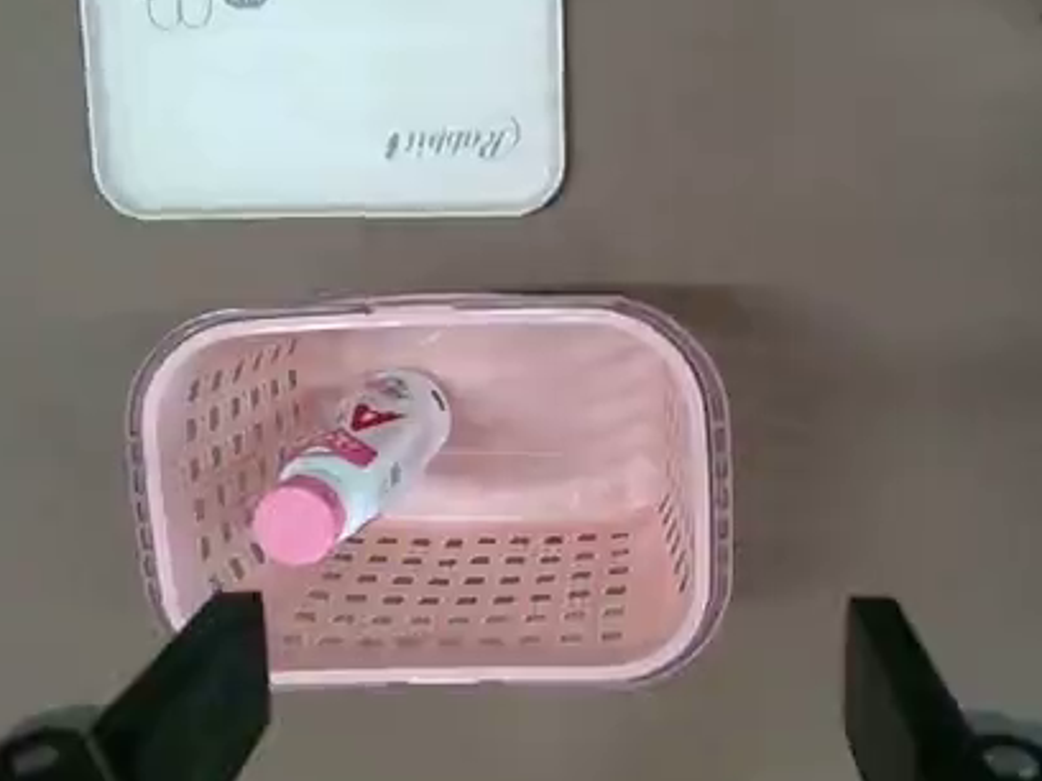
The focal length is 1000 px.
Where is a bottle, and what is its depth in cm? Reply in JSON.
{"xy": [392, 427], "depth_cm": 55.6}
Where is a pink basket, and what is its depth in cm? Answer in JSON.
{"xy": [555, 555], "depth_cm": 62.6}
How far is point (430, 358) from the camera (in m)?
0.654
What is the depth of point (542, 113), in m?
0.631
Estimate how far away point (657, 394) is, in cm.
64.9
